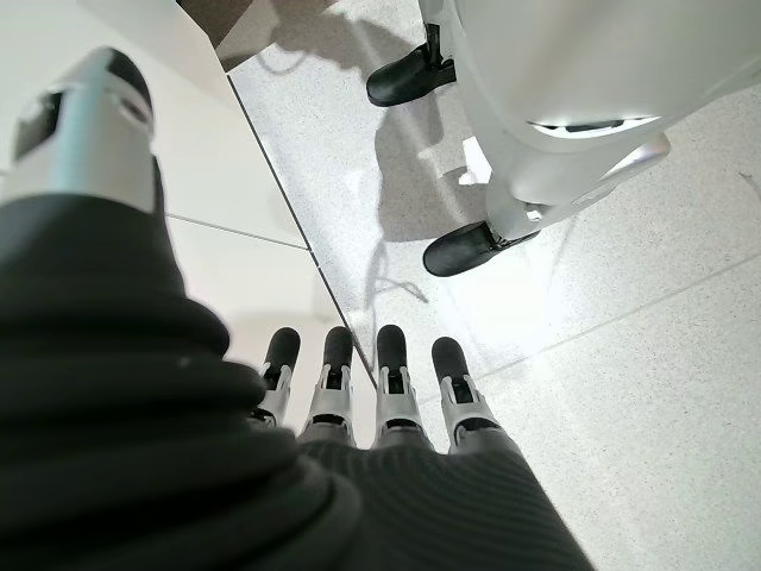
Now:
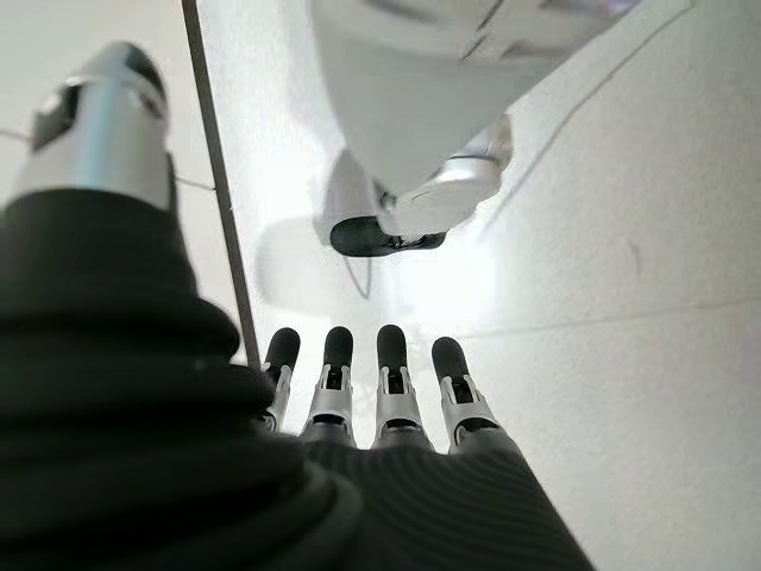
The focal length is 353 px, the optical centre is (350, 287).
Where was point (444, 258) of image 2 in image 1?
[550, 248]
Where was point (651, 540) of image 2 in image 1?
out of view
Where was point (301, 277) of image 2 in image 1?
[406, 311]
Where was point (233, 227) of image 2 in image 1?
[328, 282]
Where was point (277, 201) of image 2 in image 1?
[362, 245]
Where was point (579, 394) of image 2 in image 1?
[756, 348]
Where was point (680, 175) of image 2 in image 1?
out of view
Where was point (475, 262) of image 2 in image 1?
[585, 241]
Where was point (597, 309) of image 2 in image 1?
[738, 250]
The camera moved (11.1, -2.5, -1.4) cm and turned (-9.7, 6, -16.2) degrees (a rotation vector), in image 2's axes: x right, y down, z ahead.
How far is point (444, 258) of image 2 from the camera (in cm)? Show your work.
In image 1: (550, 248)
Lens distortion: small
With the camera's turn undone = (550, 248) rotated by (9.7, -6, 16.2) degrees = (518, 242)
Parallax in x = 518 - 444 = 74 px
Pixels from centre = 518 - 350 = 168 px
Depth = (focal length · move right - pixels from centre · move ahead) / parallax = (353 · 11.1 - 168 · (-1.4)) / 74 = (3918.3 - (-235.2)) / 74 = 4153.5 / 74 = 56.1 cm
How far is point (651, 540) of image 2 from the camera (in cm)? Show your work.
In image 1: out of view, so can't triangulate
Depth by eye ≈ 57.0 cm
